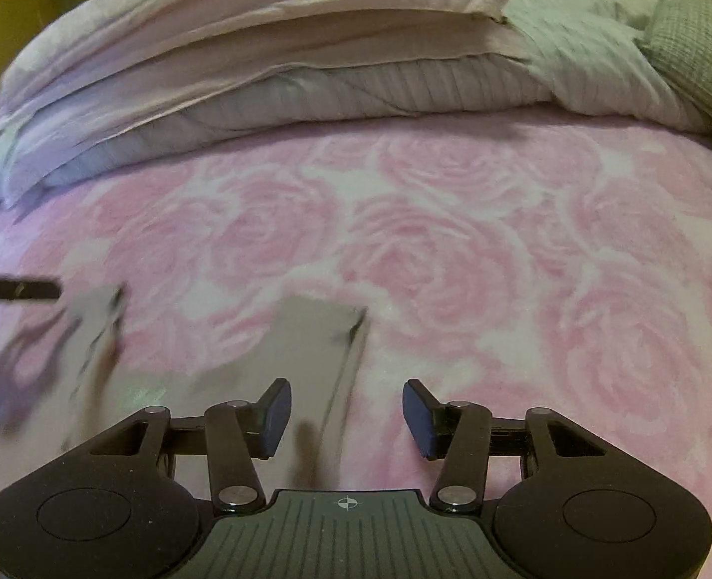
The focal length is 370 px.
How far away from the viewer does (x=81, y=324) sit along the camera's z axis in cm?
24.2

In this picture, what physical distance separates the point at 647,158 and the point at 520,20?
20.7 cm

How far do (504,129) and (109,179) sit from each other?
488mm

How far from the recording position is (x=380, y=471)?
0.16 m

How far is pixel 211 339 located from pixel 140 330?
0.06 metres

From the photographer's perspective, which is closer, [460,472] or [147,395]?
[460,472]

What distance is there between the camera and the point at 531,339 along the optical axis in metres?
0.19

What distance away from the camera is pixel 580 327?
7.50 inches

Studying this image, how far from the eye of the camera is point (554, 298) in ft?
0.68

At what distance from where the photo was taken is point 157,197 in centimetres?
34.5

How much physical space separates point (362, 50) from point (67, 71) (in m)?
0.39

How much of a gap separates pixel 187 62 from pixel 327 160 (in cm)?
21.3

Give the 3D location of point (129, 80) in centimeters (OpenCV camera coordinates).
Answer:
(-27.6, -26.0, 34.6)

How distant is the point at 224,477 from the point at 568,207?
0.29 m

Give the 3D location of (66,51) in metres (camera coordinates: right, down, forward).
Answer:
(-0.376, -0.317, 0.301)

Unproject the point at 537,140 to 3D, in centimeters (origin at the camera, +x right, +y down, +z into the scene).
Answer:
(18.5, -15.1, 32.6)

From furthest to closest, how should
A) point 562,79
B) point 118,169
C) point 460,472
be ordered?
point 118,169 > point 562,79 > point 460,472

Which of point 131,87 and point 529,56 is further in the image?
point 131,87

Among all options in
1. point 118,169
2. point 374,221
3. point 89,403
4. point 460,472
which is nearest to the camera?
point 460,472

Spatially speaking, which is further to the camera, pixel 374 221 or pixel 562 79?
pixel 562 79

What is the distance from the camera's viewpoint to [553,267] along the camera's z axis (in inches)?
8.74

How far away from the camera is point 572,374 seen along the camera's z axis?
0.17 metres

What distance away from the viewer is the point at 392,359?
0.20 m
